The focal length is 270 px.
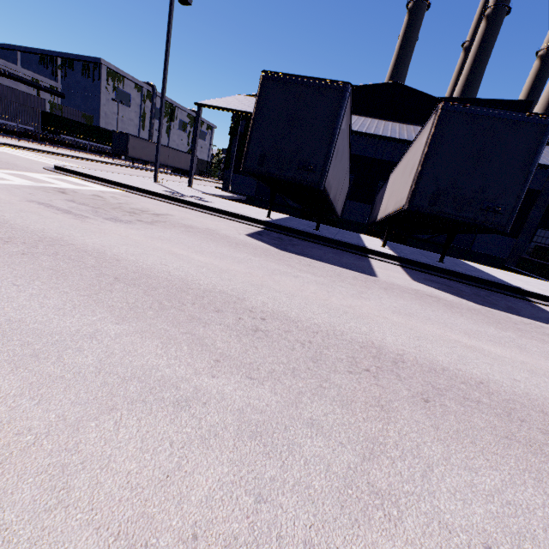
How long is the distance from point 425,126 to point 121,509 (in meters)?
10.3

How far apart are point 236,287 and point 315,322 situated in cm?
130

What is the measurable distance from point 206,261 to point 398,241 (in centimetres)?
1711

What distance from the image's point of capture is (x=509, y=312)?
655cm

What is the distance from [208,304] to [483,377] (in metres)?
3.35

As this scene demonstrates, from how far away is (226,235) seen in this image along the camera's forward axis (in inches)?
303

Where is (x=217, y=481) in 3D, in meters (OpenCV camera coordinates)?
(-0.30, 1.10, 1.45)

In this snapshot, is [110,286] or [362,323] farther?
[362,323]

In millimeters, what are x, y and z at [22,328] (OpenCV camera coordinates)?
(-2044, 442, 2229)

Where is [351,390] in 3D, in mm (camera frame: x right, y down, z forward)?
(678, 1027, 2426)

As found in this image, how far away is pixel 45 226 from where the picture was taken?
4.87 metres

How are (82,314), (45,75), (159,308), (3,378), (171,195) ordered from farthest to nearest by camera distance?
(45,75)
(171,195)
(159,308)
(82,314)
(3,378)

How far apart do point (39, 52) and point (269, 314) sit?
75671 millimetres

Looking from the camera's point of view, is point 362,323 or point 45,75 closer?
point 362,323

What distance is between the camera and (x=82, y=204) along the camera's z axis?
730 centimetres

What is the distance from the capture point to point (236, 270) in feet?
16.1

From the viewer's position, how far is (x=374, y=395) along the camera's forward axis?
8.01 feet

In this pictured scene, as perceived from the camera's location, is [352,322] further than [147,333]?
Yes

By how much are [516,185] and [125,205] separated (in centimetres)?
1094

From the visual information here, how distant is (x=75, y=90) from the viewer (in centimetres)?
5122

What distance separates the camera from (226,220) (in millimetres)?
10539

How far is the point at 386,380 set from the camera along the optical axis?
270cm

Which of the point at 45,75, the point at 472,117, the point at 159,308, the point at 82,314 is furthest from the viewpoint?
the point at 45,75
